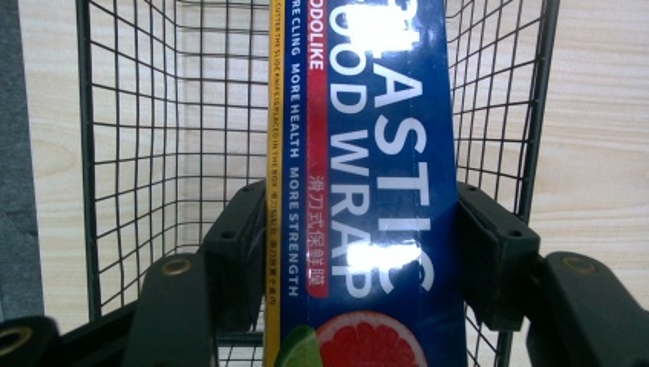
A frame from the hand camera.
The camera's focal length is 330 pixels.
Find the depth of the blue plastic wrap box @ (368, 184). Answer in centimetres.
roughly 7.1 centimetres
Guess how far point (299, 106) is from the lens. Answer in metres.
roughly 0.072 metres
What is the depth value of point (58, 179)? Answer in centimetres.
roughly 17.8 centimetres
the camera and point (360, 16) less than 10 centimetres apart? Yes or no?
yes
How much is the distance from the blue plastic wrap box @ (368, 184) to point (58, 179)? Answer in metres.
roughly 0.187 metres
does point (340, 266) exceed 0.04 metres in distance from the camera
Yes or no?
yes
